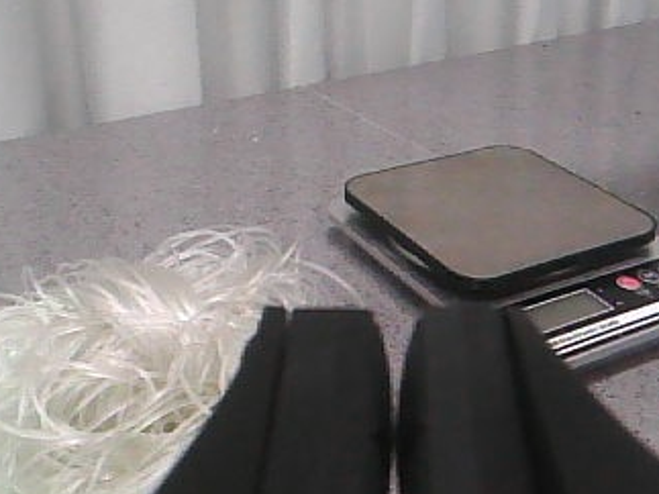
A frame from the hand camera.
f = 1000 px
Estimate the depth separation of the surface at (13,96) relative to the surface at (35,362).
around 0.357 m

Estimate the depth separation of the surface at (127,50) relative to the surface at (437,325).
around 0.678 m

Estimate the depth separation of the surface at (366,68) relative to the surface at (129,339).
around 0.536 m

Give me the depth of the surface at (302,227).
around 0.613 m

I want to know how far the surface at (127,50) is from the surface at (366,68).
around 0.235 m

